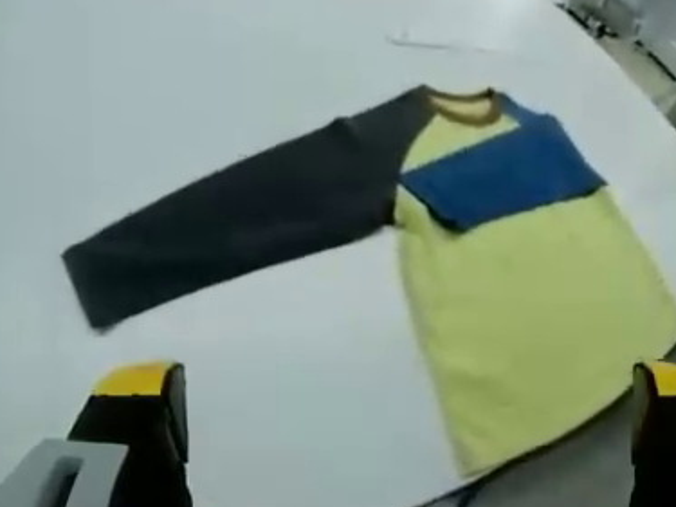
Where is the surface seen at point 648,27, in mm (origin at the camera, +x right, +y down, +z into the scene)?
(3726, -2719, 2895)

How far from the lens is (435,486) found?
24.9 centimetres

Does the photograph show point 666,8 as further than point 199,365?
Yes

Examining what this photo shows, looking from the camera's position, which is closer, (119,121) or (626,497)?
(626,497)

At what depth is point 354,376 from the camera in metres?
0.287

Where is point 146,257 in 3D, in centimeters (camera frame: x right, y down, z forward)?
(-16.7, 0.8, 30.3)

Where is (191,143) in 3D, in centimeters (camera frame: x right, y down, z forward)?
(-15.8, -11.0, 37.2)

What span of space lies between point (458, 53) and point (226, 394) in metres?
0.603

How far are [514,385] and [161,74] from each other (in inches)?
20.77

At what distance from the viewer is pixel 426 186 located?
15.19 inches

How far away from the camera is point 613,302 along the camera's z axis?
353mm

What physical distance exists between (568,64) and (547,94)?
0.713ft

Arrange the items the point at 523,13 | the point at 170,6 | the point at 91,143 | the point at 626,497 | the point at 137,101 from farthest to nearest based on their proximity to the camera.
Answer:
the point at 523,13 > the point at 170,6 > the point at 137,101 > the point at 91,143 > the point at 626,497

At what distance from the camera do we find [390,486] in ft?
0.808

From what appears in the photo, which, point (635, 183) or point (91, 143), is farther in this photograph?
point (635, 183)

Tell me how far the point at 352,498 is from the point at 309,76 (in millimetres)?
462

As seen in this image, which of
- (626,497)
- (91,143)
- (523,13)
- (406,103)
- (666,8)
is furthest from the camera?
(666,8)

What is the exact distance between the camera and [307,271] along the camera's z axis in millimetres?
326

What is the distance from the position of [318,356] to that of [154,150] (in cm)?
26.4

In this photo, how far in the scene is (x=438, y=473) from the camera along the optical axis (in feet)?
0.834

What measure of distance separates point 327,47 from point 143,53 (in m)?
0.273

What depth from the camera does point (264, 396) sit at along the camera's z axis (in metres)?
0.269

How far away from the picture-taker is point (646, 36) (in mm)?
2986
